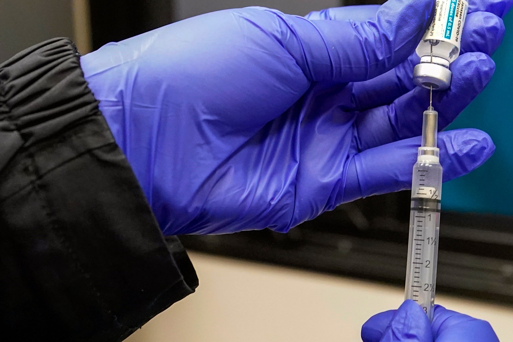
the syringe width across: 0.4 inches
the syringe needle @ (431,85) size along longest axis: 1.0 inches
